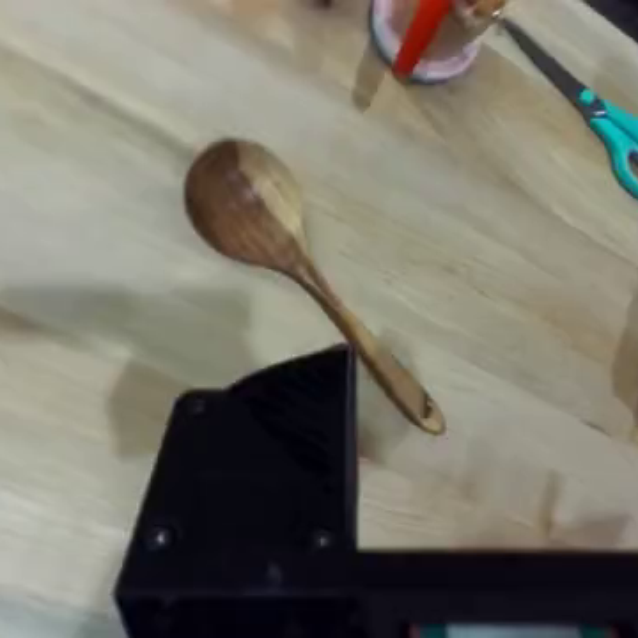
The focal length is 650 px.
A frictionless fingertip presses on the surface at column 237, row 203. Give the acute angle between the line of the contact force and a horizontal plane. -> 87 deg
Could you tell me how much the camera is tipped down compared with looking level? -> 71 deg
